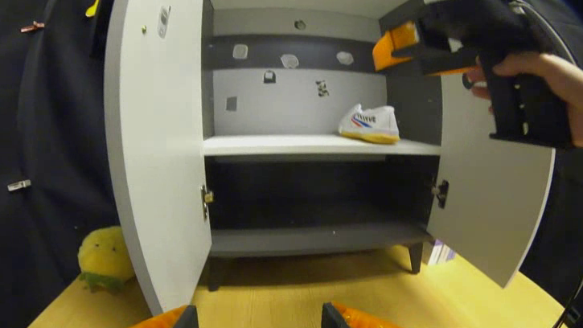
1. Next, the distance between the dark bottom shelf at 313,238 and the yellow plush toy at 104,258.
Around 442mm
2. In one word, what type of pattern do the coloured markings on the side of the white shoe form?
Stripes
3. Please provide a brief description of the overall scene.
A grey and white cabinet stands open on a light wooden surface, with a single white shoe resting on its middle shelf. A hand at the right holds a black device with orange tips, and a yellow plush toy sits to the left of the cabinet. Dark fabric hangs in the background.
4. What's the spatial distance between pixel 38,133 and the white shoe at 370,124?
Around 1027mm
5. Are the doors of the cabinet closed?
No, they are open.
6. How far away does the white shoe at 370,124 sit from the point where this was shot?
Around 460mm
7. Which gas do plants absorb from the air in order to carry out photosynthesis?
Plants absorb carbon dioxide from the air for photosynthesis.
